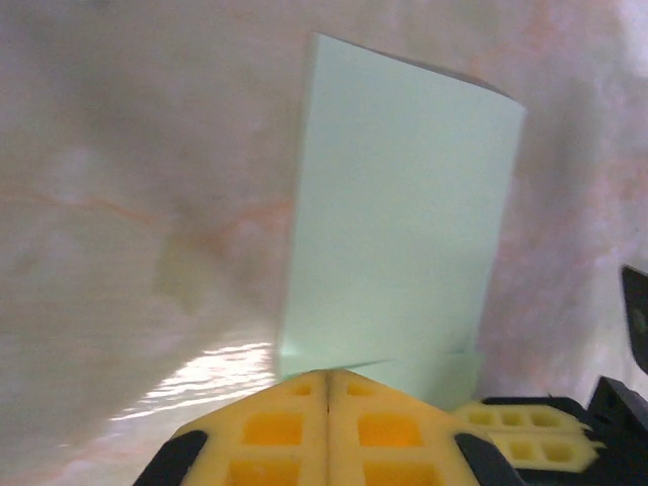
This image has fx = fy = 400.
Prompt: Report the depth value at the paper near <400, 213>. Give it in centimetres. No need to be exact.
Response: Roughly 14 cm

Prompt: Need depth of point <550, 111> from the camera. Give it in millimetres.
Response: Roughly 180 mm

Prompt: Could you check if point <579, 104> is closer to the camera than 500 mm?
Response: Yes

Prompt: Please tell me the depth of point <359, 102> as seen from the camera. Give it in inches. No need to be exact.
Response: Roughly 5 in

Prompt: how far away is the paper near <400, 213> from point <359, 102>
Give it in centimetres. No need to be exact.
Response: Roughly 4 cm

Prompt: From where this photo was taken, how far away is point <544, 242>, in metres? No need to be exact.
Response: Roughly 0.20 m

